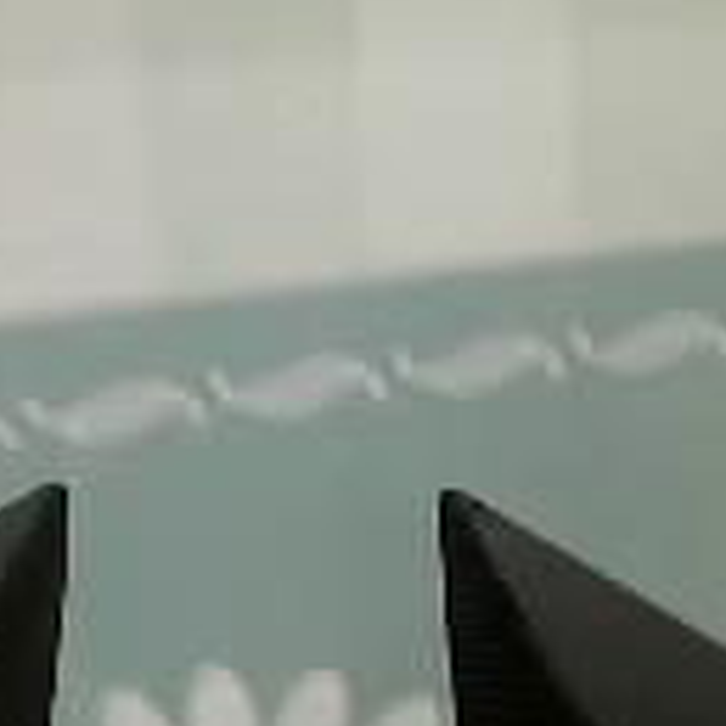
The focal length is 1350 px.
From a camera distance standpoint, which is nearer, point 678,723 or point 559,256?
point 678,723

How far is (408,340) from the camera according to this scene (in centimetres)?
25.6

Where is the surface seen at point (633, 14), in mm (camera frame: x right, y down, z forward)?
(48, -63, 244)

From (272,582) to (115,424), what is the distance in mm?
45

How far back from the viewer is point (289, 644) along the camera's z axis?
269 millimetres

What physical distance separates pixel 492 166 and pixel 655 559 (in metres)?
0.089

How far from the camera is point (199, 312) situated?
0.247m

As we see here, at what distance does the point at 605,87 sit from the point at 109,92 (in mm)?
89

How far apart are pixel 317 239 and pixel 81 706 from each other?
103 millimetres

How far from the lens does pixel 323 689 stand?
10.75 inches

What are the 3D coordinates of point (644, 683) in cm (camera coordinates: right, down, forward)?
(1.7, 1.9, 8.3)

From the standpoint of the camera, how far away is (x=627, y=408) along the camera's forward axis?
0.879 ft

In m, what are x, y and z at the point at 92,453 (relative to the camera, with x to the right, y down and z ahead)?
(-0.050, 0.017, 0.251)

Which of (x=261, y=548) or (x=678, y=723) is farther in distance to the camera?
(x=261, y=548)

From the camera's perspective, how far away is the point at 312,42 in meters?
0.235

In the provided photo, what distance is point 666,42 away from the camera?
0.247 metres

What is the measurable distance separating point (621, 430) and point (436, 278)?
0.163 feet

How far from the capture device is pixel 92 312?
0.243 meters

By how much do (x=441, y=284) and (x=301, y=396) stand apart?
0.111ft

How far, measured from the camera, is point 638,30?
0.806 feet
